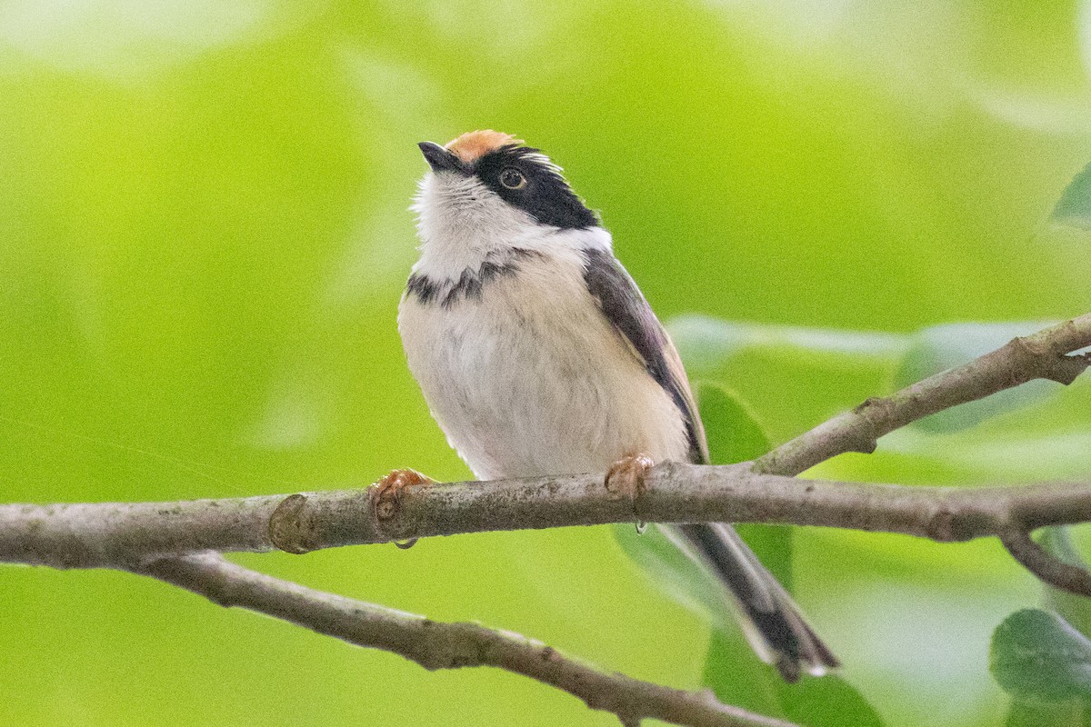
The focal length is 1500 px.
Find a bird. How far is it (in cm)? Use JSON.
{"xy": [562, 356], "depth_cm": 20.9}
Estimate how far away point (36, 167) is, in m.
0.236
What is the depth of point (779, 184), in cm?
22.8
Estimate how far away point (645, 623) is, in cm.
23.1
